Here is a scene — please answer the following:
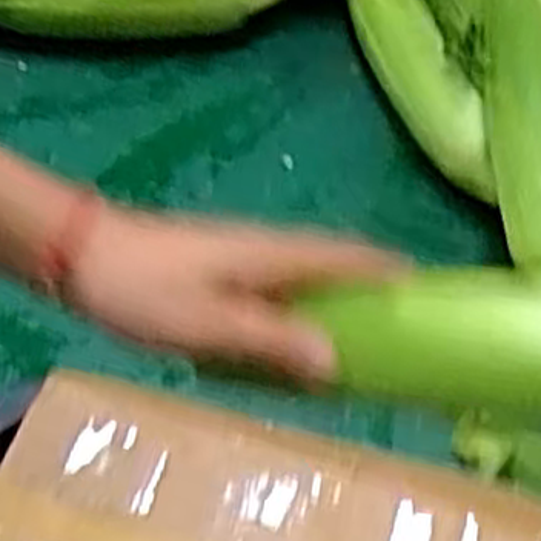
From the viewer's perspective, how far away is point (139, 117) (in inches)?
29.51

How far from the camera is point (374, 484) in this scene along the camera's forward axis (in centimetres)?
33.7

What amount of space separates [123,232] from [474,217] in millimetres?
298

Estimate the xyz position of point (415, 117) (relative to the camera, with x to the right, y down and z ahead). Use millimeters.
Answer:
(92, -97, 722)

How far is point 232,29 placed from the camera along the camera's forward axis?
76.1 centimetres

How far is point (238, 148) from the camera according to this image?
73.1 cm

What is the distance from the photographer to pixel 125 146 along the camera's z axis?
0.75 m

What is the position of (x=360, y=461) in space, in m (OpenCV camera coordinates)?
(0.027, 0.056, 0.343)

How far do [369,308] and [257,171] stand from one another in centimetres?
27.4

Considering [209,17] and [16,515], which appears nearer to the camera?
[16,515]

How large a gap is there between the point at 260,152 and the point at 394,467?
40.8 centimetres

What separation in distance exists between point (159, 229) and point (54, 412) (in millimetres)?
132

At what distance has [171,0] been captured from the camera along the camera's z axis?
0.75m

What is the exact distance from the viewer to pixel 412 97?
28.29 inches

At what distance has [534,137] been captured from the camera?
62.1cm

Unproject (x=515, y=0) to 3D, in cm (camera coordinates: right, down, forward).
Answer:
(13.7, -15.1, 63.1)

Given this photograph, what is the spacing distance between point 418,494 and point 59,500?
100mm

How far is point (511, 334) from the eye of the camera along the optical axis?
46.1 cm

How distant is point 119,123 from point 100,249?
0.984ft
